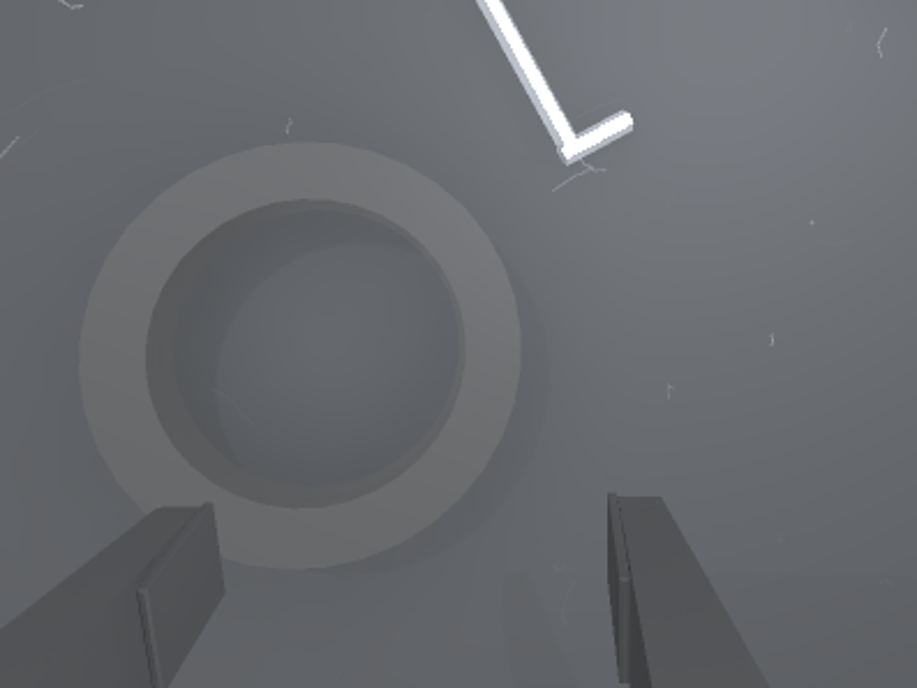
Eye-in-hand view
camera-to-hex key distance: 230 millimetres
camera-to-pixel column 65, row 225 distance: 209 millimetres
camera-to-pixel column 271, row 199 distance: 196 millimetres
left or right from the jaws to the hex key: right
TCP centering move for pixel column 271, row 199: 51 millimetres to the left and 27 millimetres up
